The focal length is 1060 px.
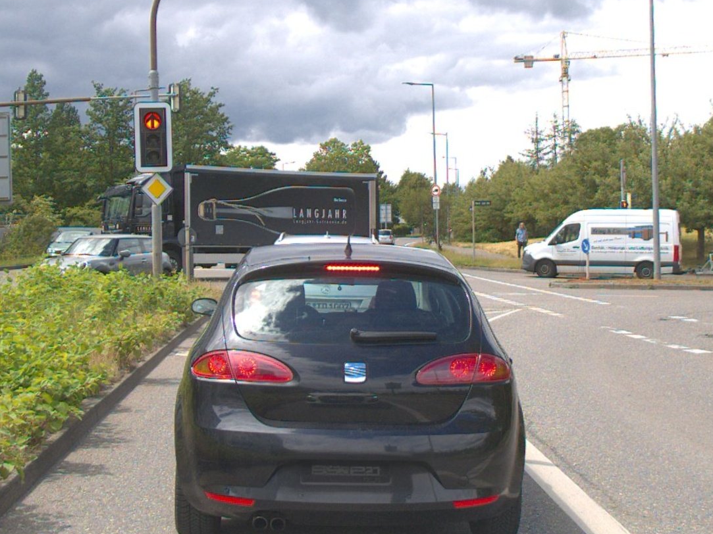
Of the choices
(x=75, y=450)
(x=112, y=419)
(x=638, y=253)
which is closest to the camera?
(x=75, y=450)

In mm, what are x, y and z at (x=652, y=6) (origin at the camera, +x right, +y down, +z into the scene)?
(8702, -7294, 31364)

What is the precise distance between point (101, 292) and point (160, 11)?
6.14 meters

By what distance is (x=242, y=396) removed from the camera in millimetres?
4803

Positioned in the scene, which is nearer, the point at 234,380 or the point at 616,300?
the point at 234,380

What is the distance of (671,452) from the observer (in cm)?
779

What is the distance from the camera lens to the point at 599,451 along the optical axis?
25.3ft

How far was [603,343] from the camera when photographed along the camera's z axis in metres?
15.6

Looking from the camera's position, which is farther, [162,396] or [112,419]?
[162,396]

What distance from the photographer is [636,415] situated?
368 inches

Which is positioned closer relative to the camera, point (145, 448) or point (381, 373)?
point (381, 373)

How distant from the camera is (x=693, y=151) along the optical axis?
153 feet

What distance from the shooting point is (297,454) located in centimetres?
484

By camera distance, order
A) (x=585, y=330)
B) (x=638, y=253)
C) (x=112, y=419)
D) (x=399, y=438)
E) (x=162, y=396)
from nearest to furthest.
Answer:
(x=399, y=438) < (x=112, y=419) < (x=162, y=396) < (x=585, y=330) < (x=638, y=253)

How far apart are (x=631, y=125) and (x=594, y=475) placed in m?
51.4

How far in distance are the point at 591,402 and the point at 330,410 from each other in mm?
5660

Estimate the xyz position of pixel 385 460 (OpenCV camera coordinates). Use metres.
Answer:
(0.12, 0.79, 4.60)

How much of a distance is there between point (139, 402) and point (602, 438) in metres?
4.04

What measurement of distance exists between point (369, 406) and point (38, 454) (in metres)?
2.80

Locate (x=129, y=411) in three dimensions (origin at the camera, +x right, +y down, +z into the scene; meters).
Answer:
(-1.95, 1.19, 9.10)

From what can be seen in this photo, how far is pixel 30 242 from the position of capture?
211 feet

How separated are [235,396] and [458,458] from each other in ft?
3.41

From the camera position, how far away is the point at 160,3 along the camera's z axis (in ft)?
60.1
